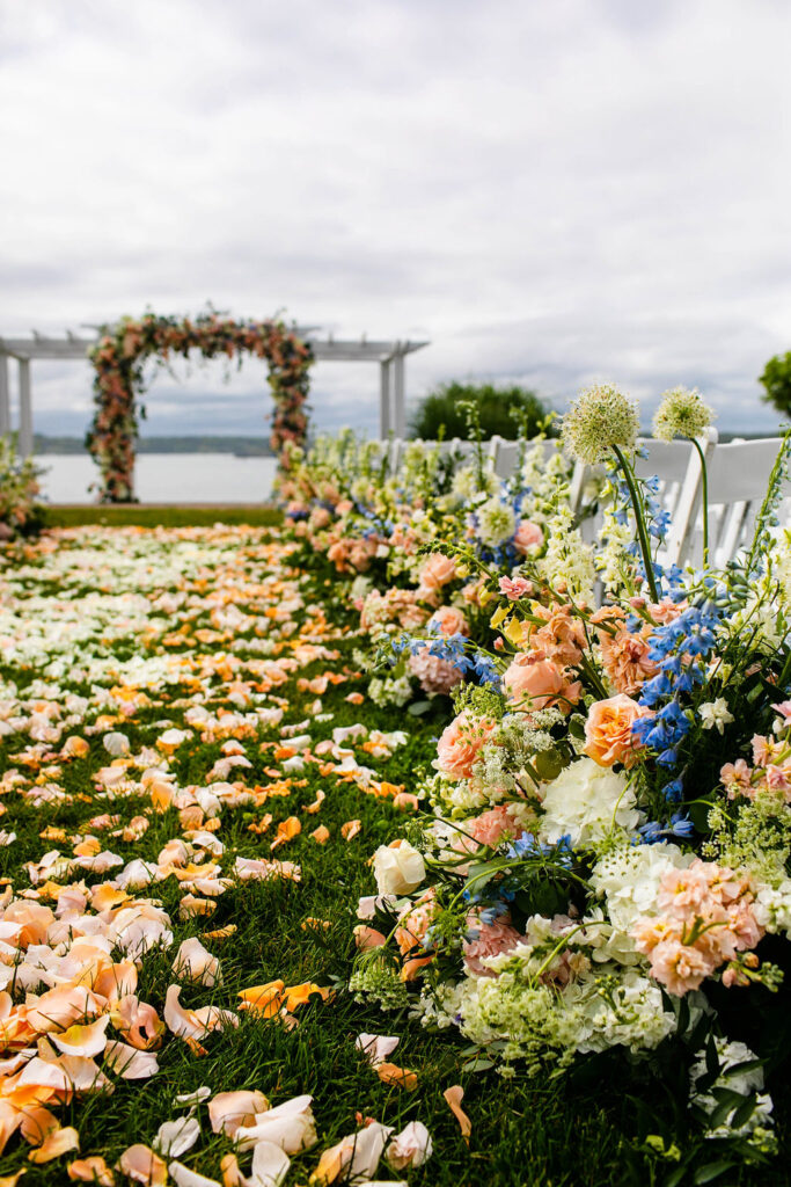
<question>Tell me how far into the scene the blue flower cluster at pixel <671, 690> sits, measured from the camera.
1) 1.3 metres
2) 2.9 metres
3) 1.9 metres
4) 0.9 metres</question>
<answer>1</answer>
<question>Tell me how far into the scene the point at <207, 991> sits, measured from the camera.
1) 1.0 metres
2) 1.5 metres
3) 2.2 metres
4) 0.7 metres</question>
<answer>2</answer>
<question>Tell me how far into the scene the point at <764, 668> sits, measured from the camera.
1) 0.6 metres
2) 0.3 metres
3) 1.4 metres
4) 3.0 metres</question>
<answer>3</answer>
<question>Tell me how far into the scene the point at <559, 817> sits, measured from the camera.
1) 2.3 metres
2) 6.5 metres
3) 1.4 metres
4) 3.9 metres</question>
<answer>3</answer>
